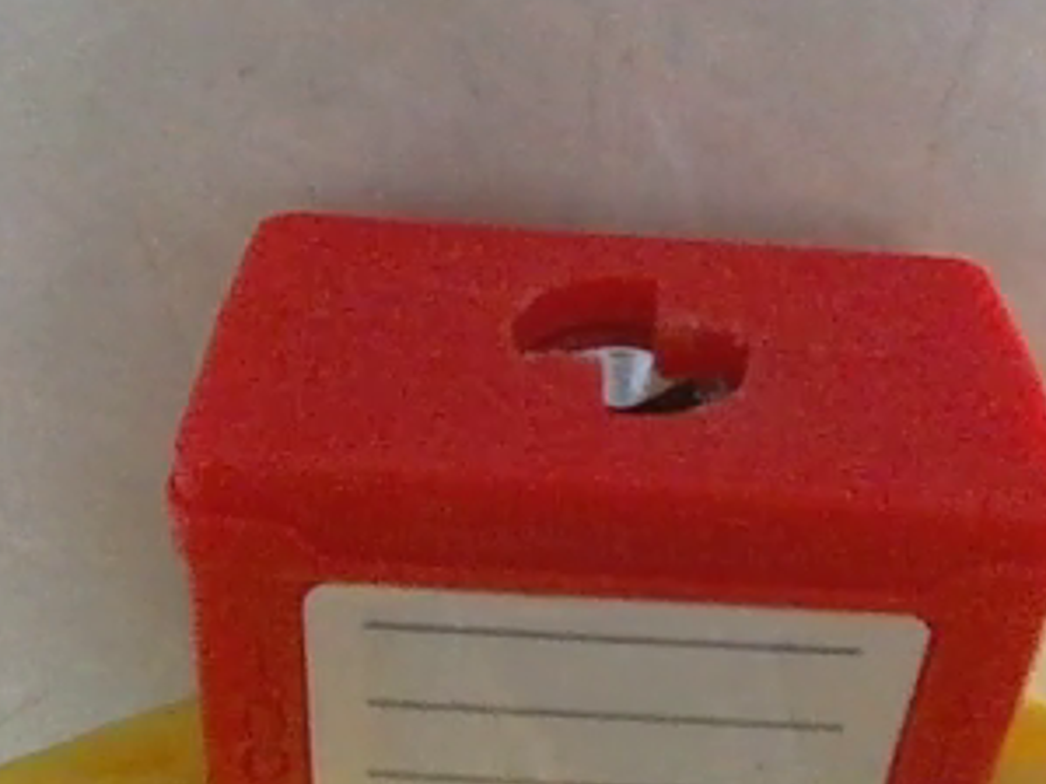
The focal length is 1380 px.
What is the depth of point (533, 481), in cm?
5.6
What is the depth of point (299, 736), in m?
0.064
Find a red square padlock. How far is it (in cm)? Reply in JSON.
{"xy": [631, 568], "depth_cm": 5.8}
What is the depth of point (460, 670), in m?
0.061
